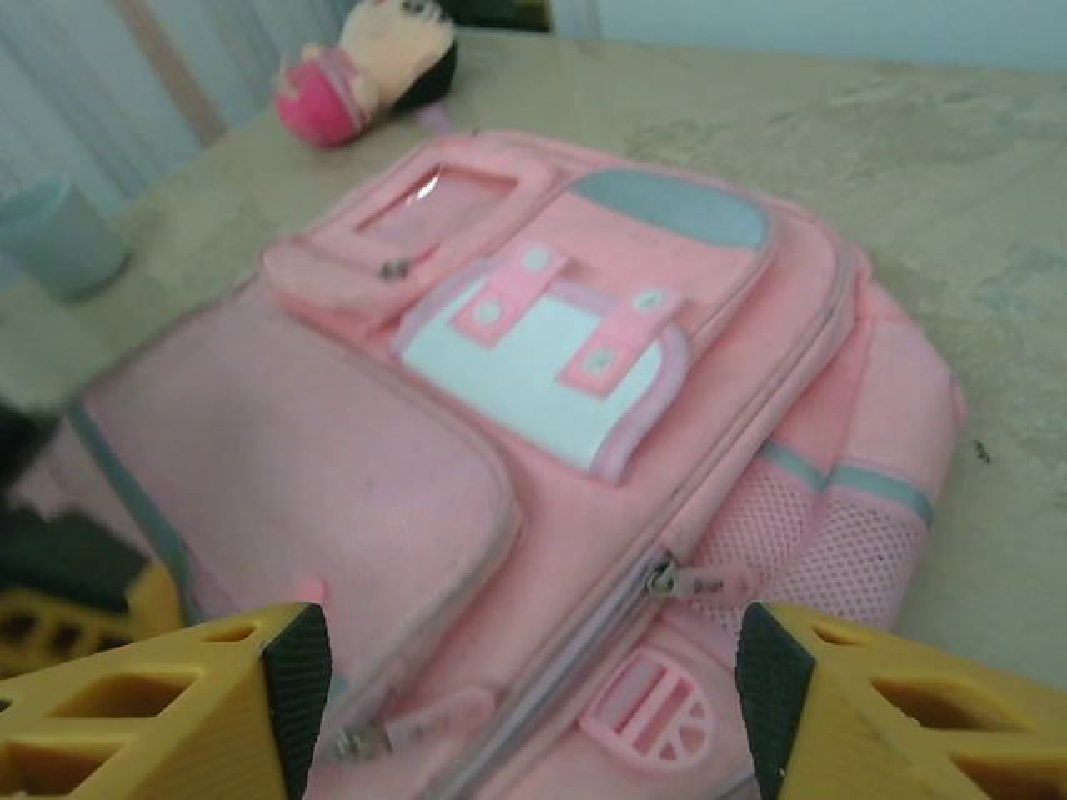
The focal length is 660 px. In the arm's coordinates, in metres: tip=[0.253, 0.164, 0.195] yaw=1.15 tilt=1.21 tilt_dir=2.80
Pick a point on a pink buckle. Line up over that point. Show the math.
Pink buckle: at (651, 722)
Going straight down, the gripper lands at: (618, 779)
Offset right in the picture: about 0.007 m
Offset up in the picture: about 0.021 m
Picture right, in the arm's axes = (cos(yaw), sin(yaw)) = (cos(1.15), sin(1.15)) = (0.408, 0.913)
Picture up, in the arm's axes = (-sin(yaw), cos(yaw)) = (-0.913, 0.408)
Move = offset right * picture right + offset up * picture up = 0.007 * (0.408, 0.913) + 0.021 * (-0.913, 0.408) = (-0.016, 0.015) m
New position = tip + move = (0.253, 0.164) + (-0.016, 0.015) = (0.237, 0.179) m
Distance to move = sqrt((-0.016)^2 + 0.015^2) = 0.022 m
Already lined up (within 0.02 m)? 0.022 >= 0.02, so no
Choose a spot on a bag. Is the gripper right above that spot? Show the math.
Bag: at (551, 384)
Going straight down, the gripper lands at: (618, 779)
Offset right in the picture: about -0.015 m
Offset up in the picture: about 0.130 m
Picture right, in the arm's axes = (cos(yaw), sin(yaw)) = (cos(1.15), sin(1.15)) = (0.408, 0.913)
Picture up, in the arm's axes = (-sin(yaw), cos(yaw)) = (-0.913, 0.408)
Move = offset right * picture right + offset up * picture up = -0.015 * (0.408, 0.913) + 0.130 * (-0.913, 0.408) = (-0.125, 0.039) m
New position = tip + move = (0.253, 0.164) + (-0.125, 0.039) = (0.128, 0.203) m
Distance to move = sqrt((-0.125)^2 + 0.039^2) = 0.131 m
Lined up (within 0.02 m)? 0.131 >= 0.02, so no
